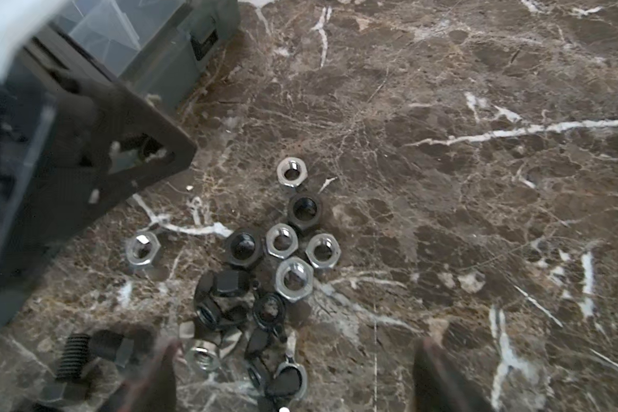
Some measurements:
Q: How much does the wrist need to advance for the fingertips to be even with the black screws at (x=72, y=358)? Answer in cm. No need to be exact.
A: The black screws at (x=72, y=358) is 7cm ahead.
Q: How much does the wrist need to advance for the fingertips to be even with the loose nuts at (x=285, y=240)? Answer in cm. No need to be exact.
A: The loose nuts at (x=285, y=240) is 13cm ahead.
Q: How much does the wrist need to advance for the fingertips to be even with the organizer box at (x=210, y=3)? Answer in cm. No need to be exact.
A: The organizer box at (x=210, y=3) is 24cm ahead.
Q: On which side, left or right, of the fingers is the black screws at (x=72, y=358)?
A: Left for the black screws at (x=72, y=358).
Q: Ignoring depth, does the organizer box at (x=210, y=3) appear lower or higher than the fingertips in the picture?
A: The organizer box at (x=210, y=3) is higher in the picture.
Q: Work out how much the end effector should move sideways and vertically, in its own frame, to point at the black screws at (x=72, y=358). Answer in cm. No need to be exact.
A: In the end effector's frame, pointing the fingers straight at the black screws at (x=72, y=358) calls for a shift of 13cm left and 10cm down.
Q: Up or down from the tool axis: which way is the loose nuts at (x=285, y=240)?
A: In the tool frame, pointing straight at the loose nuts at (x=285, y=240) requires the gripper to move down.
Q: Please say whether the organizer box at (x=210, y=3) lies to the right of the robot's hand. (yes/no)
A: No.
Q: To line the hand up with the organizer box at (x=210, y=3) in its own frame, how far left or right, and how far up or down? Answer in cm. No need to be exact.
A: It's 7cm left and 6cm up in the gripper's frame.
